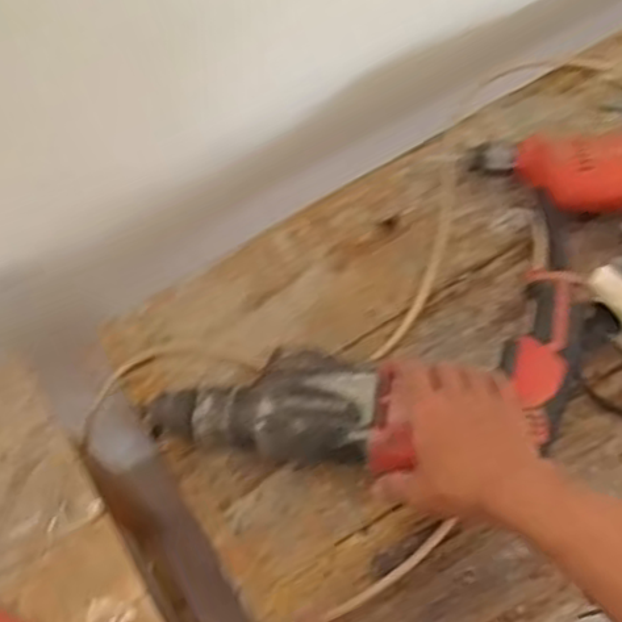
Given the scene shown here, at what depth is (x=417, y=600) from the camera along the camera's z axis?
2.211 feet

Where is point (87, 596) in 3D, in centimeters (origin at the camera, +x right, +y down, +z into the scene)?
(-18.1, 23.1, 65.9)

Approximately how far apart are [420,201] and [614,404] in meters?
0.26

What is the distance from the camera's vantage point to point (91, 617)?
0.65 m

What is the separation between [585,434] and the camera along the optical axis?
724mm

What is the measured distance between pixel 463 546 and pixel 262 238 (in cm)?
35.0

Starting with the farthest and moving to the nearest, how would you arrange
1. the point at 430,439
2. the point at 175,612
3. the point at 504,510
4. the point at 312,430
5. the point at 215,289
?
the point at 175,612
the point at 215,289
the point at 312,430
the point at 430,439
the point at 504,510

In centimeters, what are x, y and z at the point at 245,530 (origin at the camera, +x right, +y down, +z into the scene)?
(-5.6, 18.6, 70.1)

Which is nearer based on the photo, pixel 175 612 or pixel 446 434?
pixel 446 434

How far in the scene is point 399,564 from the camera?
0.69 meters

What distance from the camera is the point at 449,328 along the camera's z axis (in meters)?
0.79

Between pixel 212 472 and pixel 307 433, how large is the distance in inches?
4.31

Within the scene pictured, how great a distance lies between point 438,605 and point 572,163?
40.4 centimetres

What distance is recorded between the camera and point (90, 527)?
677mm

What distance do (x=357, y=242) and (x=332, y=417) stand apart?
202mm

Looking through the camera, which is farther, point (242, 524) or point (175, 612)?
point (175, 612)

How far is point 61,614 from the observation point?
65.1 centimetres

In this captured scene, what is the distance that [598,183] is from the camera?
0.77m

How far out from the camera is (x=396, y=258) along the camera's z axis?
2.692 ft

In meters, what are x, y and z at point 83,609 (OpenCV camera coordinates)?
(-0.182, 0.239, 0.653)

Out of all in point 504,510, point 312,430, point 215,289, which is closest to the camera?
point 504,510

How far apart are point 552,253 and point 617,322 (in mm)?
87

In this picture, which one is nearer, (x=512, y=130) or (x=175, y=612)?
(x=512, y=130)
